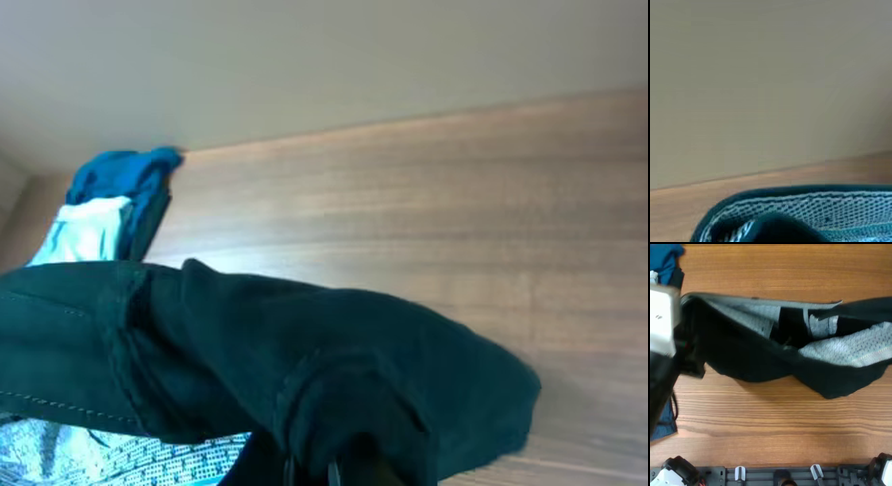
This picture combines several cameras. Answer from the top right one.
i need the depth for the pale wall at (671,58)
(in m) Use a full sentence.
The z-distance from the camera to the pale wall at (671,58) is 0.587 m.
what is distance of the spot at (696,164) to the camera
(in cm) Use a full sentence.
The spot at (696,164) sits 76.5 cm from the camera.
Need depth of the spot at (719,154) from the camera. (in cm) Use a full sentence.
In camera coordinates, the spot at (719,154) has a depth of 77.5 cm.
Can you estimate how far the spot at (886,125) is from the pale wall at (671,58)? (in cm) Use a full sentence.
The pale wall at (671,58) and the spot at (886,125) sit about 60.6 cm from each other.
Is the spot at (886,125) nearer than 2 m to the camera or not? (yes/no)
Yes
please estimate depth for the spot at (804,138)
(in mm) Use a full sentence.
The estimated depth of the spot at (804,138) from the camera is 862 mm.
